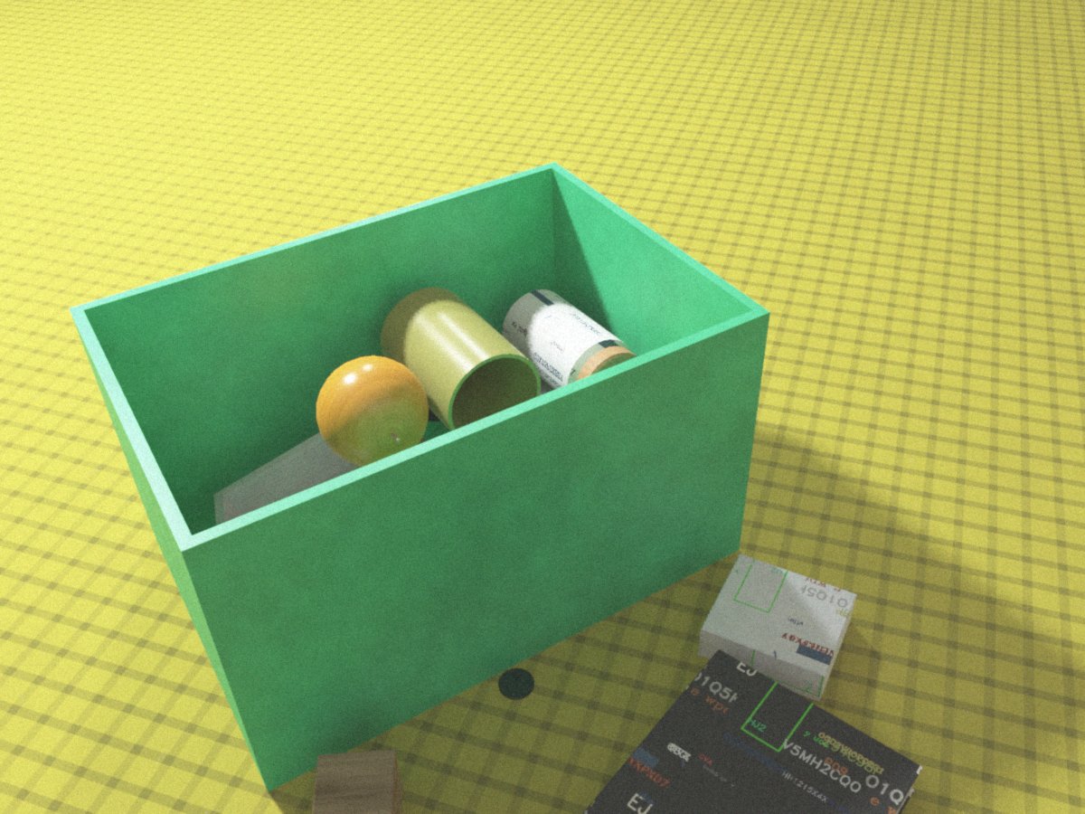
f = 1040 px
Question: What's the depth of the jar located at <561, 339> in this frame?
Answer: about 784 mm

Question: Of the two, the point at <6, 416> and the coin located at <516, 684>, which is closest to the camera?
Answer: the coin located at <516, 684>

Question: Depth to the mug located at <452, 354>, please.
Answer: about 731 mm

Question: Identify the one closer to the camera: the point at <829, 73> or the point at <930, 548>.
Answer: the point at <930, 548>

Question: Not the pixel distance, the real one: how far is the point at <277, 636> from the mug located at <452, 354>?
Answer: about 238 mm

